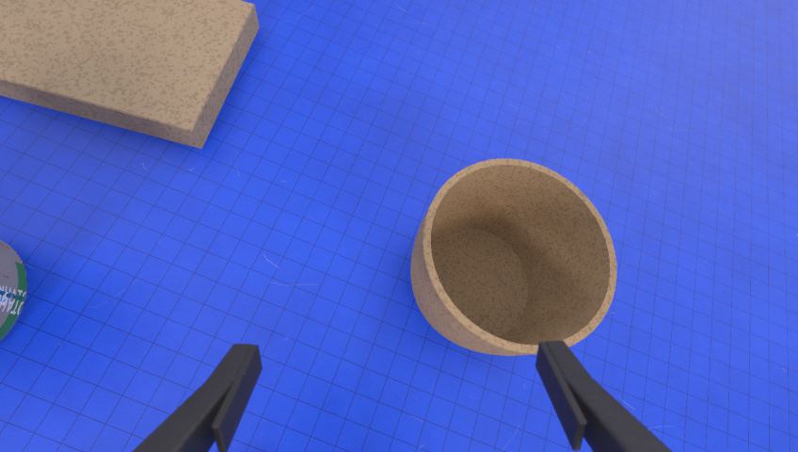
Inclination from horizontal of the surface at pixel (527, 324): 77 deg
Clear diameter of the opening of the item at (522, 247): 8.6 centimeters
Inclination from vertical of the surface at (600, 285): 0 deg
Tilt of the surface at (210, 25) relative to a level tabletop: 0 deg
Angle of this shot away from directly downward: 22 deg
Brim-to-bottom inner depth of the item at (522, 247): 6.9 centimeters
